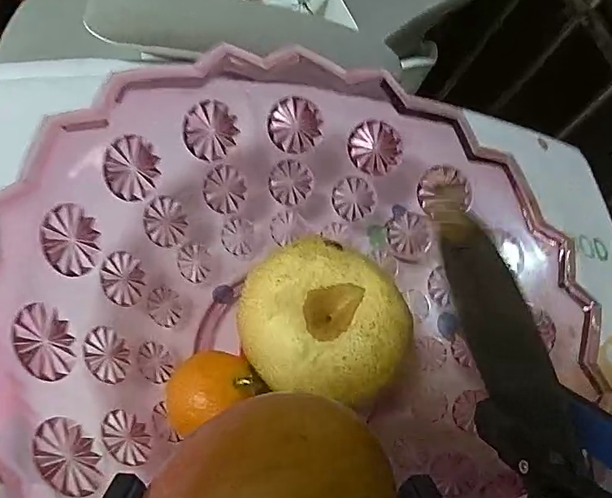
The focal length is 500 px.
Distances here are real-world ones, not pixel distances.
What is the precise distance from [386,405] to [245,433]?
0.536ft

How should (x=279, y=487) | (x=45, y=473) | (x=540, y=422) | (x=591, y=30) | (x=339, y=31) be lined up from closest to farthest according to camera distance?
(x=279, y=487), (x=45, y=473), (x=540, y=422), (x=339, y=31), (x=591, y=30)

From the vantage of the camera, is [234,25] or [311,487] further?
[234,25]

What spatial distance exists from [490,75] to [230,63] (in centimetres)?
62.8

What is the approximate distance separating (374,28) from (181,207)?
1.147 feet

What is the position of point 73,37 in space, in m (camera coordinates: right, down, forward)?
(-0.286, -0.289, 0.560)

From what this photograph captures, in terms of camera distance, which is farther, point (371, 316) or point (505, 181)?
point (505, 181)

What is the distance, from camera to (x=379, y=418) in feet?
0.753

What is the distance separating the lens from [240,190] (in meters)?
0.243

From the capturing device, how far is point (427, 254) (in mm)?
263

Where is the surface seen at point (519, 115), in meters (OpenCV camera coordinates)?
(0.309, -0.207, 0.670)

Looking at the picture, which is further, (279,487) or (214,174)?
(214,174)

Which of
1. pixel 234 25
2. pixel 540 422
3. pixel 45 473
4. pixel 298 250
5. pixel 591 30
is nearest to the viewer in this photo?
pixel 45 473

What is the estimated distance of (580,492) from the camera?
0.386 ft

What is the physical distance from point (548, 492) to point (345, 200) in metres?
0.175

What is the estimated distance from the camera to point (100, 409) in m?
0.168

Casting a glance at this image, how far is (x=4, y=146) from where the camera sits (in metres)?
0.240

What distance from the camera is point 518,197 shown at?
0.814 feet

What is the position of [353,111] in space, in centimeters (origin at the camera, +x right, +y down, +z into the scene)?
(2.5, -7.2, 25.2)

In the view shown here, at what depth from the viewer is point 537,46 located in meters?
0.621

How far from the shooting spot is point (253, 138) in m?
0.241

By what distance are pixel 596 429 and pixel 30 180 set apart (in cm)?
23.8

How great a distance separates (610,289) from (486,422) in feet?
0.809
